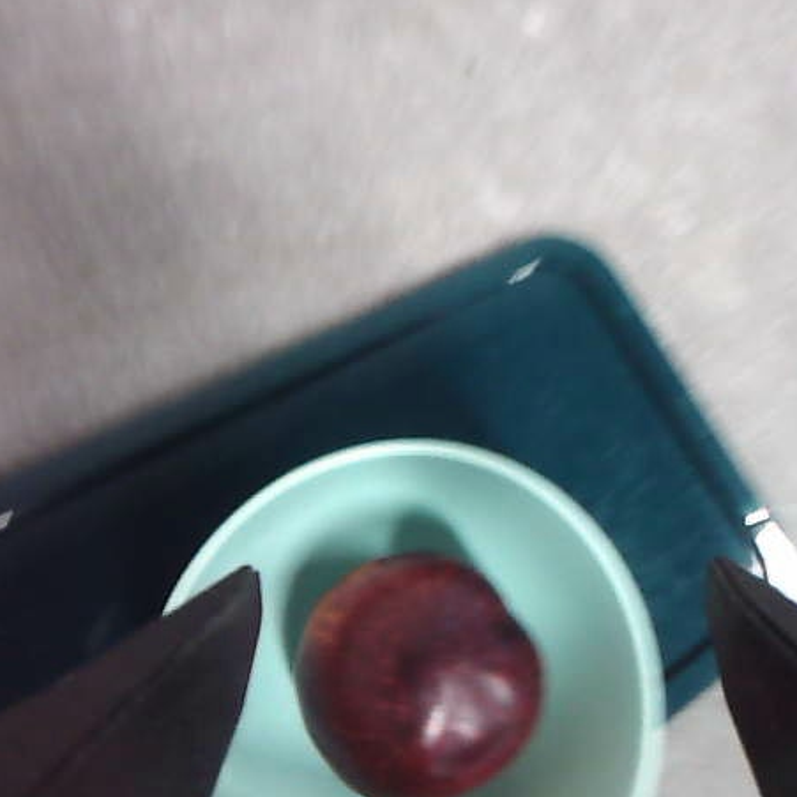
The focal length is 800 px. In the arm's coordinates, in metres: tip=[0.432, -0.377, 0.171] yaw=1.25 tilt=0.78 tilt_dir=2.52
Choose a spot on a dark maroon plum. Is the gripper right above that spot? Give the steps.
Dark maroon plum: at (417, 679)
Going straight down, the gripper lands at: (398, 631)
Error right in the picture ≈ 0.005 m
Error up in the picture ≈ -0.011 m
Picture right, in the arm's axes = (cos(yaw), sin(yaw)) = (cos(1.25), sin(1.25)) = (0.315, 0.949)
Picture up, in the arm's axes = (-sin(yaw), cos(yaw)) = (-0.949, 0.315)
Move = error right * picture right + error up * picture up = 0.005 * (0.315, 0.949) + (-0.011) * (-0.949, 0.315) = (0.012, 0.001) m
Goal = tip + move = (0.432, -0.377) + (0.012, 0.001) = (0.444, -0.376) m
Distance to move = sqrt(0.012^2 + 0.001^2) = 0.012 m
Lined up (within 0.02 m)? 0.012 < 0.02, so yes
